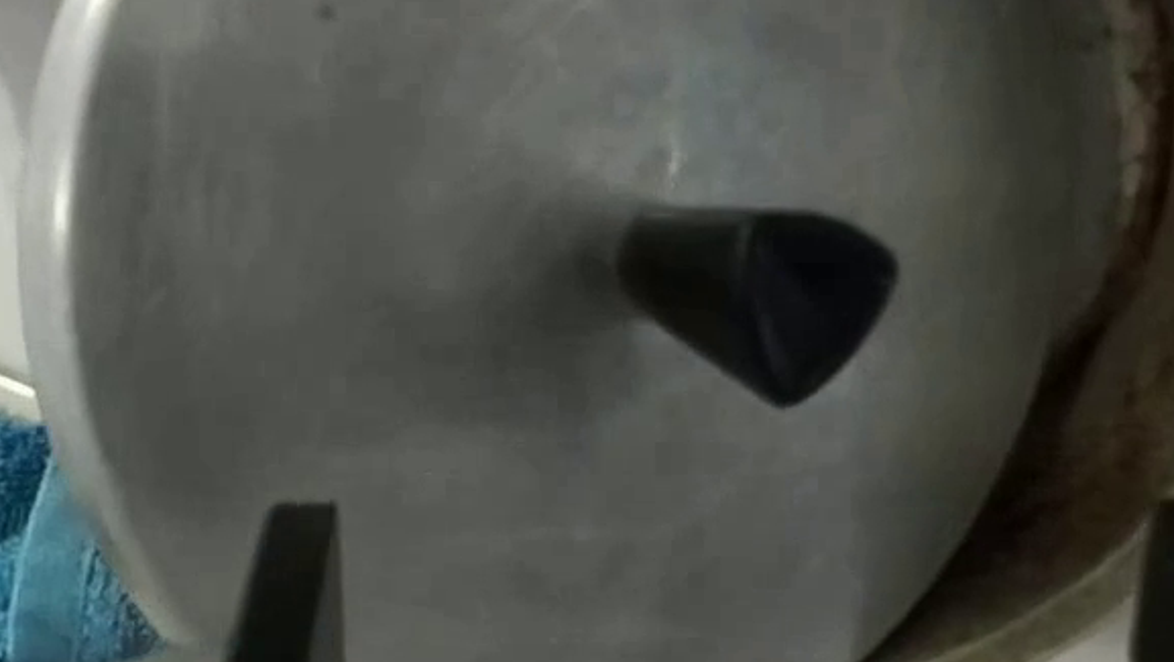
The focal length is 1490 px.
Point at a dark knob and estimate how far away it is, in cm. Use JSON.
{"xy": [761, 286], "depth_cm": 16.7}
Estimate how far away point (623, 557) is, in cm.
20.9
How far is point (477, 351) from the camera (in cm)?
19.3
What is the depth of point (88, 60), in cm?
17.4
